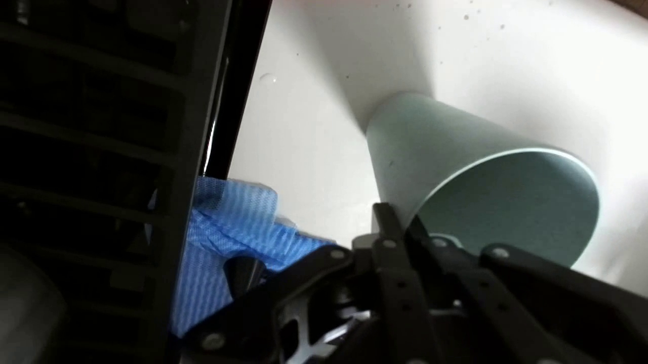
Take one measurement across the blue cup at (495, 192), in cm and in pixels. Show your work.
True size ≈ 13.2 cm
Opposite edges: (367, 142), (593, 231)
Size in pixels = sqrt((593 - 367)^2 + (231 - 142)^2) = 243 px
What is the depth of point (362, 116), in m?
0.258
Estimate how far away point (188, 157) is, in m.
0.232
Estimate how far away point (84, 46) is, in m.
0.208
